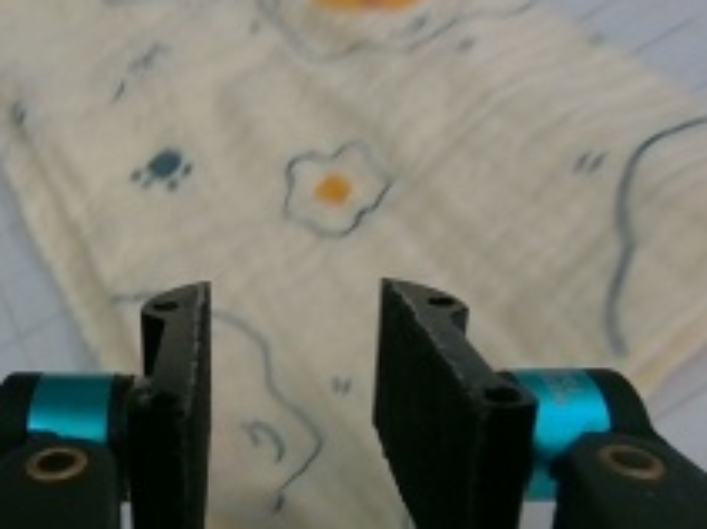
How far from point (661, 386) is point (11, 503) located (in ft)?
0.404

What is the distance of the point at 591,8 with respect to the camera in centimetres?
21.8

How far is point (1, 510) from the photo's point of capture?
0.188 ft

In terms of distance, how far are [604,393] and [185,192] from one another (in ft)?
0.449

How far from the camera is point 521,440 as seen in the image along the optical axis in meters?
0.073

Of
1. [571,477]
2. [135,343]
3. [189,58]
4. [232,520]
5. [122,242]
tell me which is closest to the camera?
[571,477]

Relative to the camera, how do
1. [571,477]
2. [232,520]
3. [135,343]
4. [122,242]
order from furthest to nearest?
[122,242], [135,343], [232,520], [571,477]

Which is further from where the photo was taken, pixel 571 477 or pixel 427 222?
pixel 427 222

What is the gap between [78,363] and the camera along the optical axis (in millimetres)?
164

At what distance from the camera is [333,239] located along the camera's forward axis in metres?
0.178

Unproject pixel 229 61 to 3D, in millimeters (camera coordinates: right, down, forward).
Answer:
(-39, -63, 227)

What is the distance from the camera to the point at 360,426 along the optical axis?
14.7 cm

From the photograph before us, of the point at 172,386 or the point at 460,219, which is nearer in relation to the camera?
the point at 172,386

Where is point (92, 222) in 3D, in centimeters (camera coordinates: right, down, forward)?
(-7.2, -1.2, 19.2)

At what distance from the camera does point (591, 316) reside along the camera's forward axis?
0.157 metres

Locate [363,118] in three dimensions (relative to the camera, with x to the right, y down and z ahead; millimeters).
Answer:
(2, -39, 202)

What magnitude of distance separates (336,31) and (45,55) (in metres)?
0.103

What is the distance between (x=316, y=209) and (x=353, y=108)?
3.6 centimetres

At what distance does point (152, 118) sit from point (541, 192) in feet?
0.366

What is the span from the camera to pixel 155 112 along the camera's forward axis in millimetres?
217

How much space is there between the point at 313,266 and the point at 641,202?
73mm

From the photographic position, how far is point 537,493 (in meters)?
0.078

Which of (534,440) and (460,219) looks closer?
(534,440)
